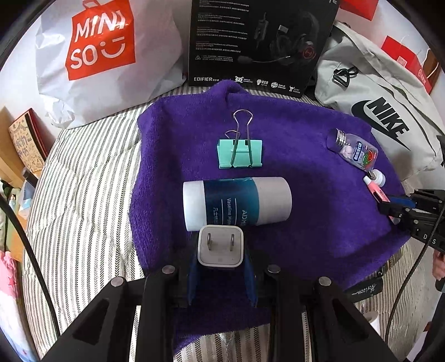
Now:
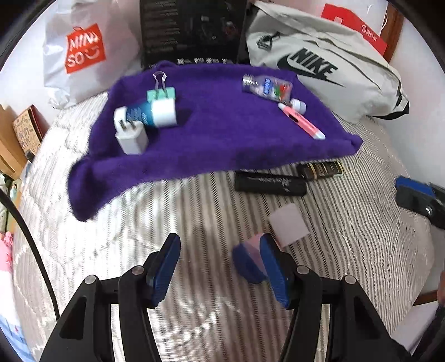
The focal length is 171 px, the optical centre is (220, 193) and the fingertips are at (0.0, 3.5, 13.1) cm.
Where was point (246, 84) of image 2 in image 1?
[337, 144]
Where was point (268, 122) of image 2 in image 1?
[363, 209]
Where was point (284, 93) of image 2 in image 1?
[370, 162]
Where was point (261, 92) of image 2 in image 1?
[349, 155]
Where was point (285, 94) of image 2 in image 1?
[370, 163]
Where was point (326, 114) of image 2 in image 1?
[398, 187]
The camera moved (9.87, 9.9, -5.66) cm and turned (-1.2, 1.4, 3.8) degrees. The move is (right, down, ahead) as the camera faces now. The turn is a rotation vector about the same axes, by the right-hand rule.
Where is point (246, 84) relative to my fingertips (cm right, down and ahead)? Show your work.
Same point in image 1: (337, 144)
Lens distortion: too large to triangulate
Depth by eye ≈ 23.2 cm
Right of the camera ≈ 4.2 cm
Down from the camera ≈ -17.4 cm
From the fingertips = (right, down, depth) - fingertips = (4.2, -17.4, 23.2) - (0.0, 3.5, 13.1) = (4.2, -20.9, 10.1) cm
Is that point where the fingertips would close? no
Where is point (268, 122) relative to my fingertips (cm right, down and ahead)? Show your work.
Same point in image 1: (363, 209)
Lens distortion: too large to triangulate
Depth by eye ≈ 21.7 cm
Right of the camera ≈ 6.7 cm
Down from the camera ≈ -9.8 cm
From the fingertips = (right, down, depth) - fingertips = (6.7, -9.8, 21.7) - (0.0, 3.5, 13.1) = (6.7, -13.3, 8.6) cm
Is that point where the fingertips would close? no
